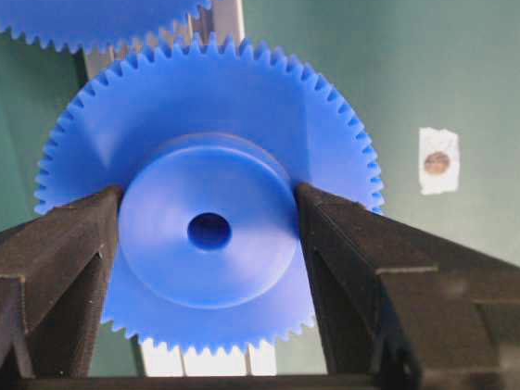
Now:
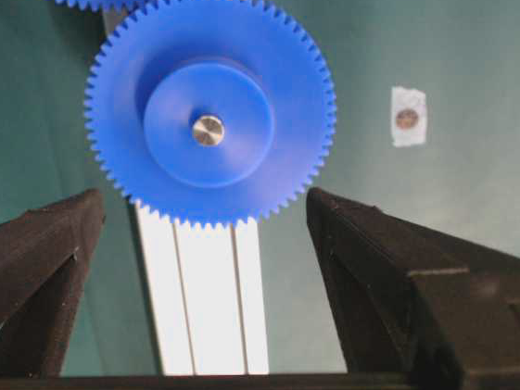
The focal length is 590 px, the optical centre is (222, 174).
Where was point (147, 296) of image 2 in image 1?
[143, 367]
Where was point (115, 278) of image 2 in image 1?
[106, 348]
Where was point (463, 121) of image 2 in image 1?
[501, 165]
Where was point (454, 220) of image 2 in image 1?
hidden
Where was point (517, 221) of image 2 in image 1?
out of view
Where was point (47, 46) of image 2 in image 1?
[18, 93]
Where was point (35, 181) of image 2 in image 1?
hidden
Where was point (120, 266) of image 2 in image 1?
[110, 335]
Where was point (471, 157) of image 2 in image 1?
[510, 205]
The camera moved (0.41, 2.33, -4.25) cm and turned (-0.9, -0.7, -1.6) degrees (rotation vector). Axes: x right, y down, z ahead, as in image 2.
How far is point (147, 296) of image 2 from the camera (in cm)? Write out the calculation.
Same point in image 1: (143, 367)
Lens distortion: small
With the camera's turn undone = (143, 367) rotated by (0.9, 0.7, 1.6) degrees = (146, 354)
Parallax in y = 354 − 296 = 58 px
Pixels from centre = 354 − 174 = 180 px
Depth = (focal length × move down − pixels from centre × move ahead) ÷ parallax = (590 × 2.33 − 180 × (-4.25)) ÷ 58 = (1374.7 − (-765)) ÷ 58 = 2139.7 ÷ 58 = 36.9 cm
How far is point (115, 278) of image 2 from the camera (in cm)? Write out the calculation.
Same point in image 1: (106, 348)
Lens distortion: small
With the camera's turn undone = (106, 348) rotated by (0.9, 0.7, 1.6) degrees = (109, 334)
Parallax in y = 334 − 278 = 56 px
Pixels from centre = 334 − 174 = 160 px
Depth = (focal length × move down − pixels from centre × move ahead) ÷ parallax = (590 × 2.33 − 160 × (-4.25)) ÷ 56 = (1374.7 − (-680)) ÷ 56 = 2054.7 ÷ 56 = 36.7 cm
